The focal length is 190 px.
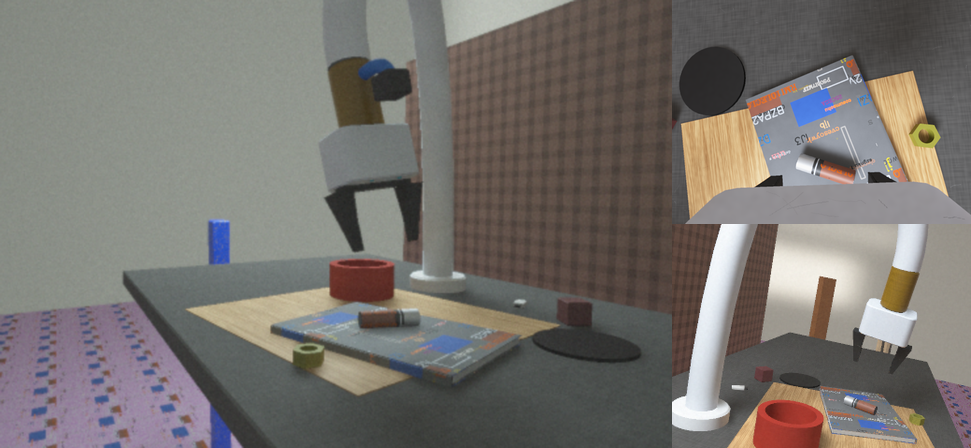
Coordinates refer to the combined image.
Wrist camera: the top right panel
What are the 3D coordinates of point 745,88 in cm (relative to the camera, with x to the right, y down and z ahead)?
(-10.4, -3.2, 26.3)

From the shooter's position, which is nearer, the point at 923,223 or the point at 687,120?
the point at 923,223

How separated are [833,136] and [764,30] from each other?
0.583 feet

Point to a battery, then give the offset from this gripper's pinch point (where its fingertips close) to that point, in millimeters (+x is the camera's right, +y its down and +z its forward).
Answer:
[826,169], offset (2, 13, 69)

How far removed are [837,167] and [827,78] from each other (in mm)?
108

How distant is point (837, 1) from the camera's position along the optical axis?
261mm

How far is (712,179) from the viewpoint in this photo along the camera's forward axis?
252 mm

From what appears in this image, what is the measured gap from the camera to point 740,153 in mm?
251

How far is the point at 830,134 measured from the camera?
23.0cm

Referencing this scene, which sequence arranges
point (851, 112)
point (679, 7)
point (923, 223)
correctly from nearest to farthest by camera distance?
point (923, 223) → point (851, 112) → point (679, 7)

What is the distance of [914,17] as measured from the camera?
0.245m

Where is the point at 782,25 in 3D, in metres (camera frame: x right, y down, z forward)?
(-0.054, -0.121, 0.268)

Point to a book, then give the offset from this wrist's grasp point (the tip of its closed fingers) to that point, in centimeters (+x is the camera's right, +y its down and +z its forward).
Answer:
[823, 126], offset (0.0, -3.2, 9.4)

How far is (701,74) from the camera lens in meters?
0.270

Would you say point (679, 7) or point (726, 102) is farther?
point (679, 7)

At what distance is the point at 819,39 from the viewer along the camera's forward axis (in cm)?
25.8

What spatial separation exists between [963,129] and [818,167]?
173 mm

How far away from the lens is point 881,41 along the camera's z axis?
247 millimetres

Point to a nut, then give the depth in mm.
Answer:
[931, 132], 217 mm

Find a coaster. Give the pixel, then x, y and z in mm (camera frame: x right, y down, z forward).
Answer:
(712, 81), at (-151, -42, 266)

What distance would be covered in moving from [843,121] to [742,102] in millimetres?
140
